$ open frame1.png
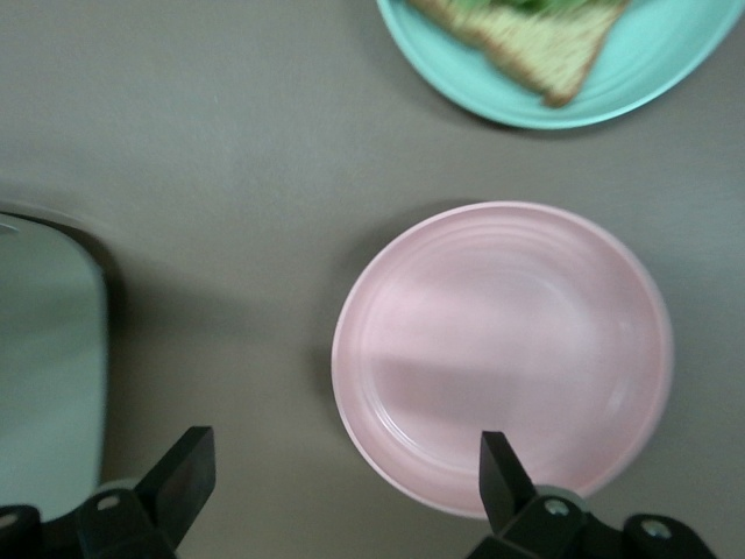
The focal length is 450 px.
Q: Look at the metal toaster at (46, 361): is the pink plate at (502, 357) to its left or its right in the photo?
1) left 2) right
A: 2
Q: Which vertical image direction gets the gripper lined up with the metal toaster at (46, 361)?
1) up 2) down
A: 1
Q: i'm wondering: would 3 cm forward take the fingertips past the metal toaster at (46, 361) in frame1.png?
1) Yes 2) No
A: 2
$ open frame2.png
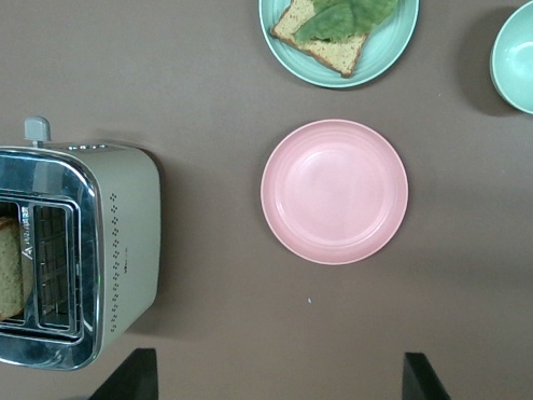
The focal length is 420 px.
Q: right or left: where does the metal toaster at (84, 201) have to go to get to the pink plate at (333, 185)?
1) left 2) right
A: 2
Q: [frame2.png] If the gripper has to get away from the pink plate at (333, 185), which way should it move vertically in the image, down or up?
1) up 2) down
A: 2
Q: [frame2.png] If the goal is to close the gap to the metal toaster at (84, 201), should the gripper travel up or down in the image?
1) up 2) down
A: 1
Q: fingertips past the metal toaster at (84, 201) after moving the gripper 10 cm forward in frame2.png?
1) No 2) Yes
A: 1
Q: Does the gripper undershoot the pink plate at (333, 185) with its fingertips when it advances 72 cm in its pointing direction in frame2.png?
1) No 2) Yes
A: 1
